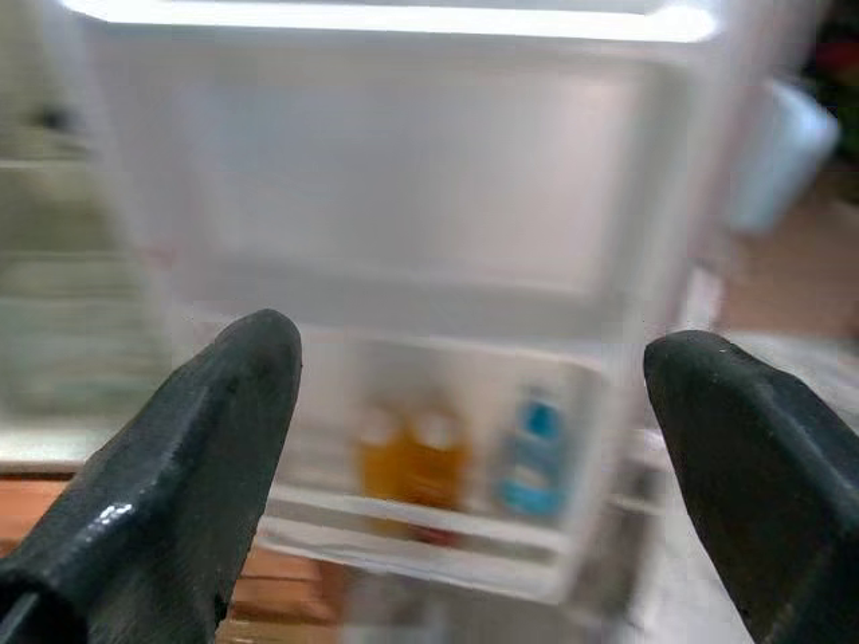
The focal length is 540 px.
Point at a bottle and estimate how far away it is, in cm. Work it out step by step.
Position in the image: (534, 459)
Edge pixels: (506, 448), (566, 454)
Size in the image = √((566 - 506)² + (454 - 448)²) = 60 px
Real size ≈ 5.7 cm
Distance = focal length × real size / size in the image = 540 × 5.7 / 60 = 51.3 cm
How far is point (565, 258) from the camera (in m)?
0.384
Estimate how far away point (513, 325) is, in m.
0.381
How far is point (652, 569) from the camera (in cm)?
86.1
